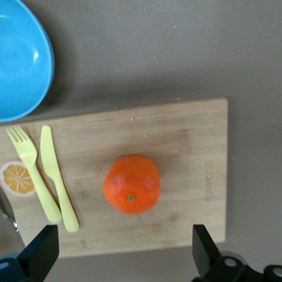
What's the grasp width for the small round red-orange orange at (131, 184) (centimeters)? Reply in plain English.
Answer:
The width across the small round red-orange orange at (131, 184) works out to 7.2 centimeters.
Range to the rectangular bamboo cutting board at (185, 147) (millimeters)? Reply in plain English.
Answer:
From the viewpoint of this photo, the rectangular bamboo cutting board at (185, 147) is 310 millimeters away.
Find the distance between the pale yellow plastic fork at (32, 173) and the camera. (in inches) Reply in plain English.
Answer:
The pale yellow plastic fork at (32, 173) lies at roughly 12.4 inches from the camera.
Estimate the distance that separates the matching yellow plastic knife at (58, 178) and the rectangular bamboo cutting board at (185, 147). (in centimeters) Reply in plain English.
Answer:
The 3D distance between the matching yellow plastic knife at (58, 178) and the rectangular bamboo cutting board at (185, 147) comes to 18.4 centimeters.
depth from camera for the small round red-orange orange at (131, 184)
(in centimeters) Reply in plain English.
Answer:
The z-distance from the camera to the small round red-orange orange at (131, 184) is 26.6 centimeters.
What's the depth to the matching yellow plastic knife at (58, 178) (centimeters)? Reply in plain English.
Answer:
Seen from the camera, the matching yellow plastic knife at (58, 178) lies at a depth of 32.2 centimeters.
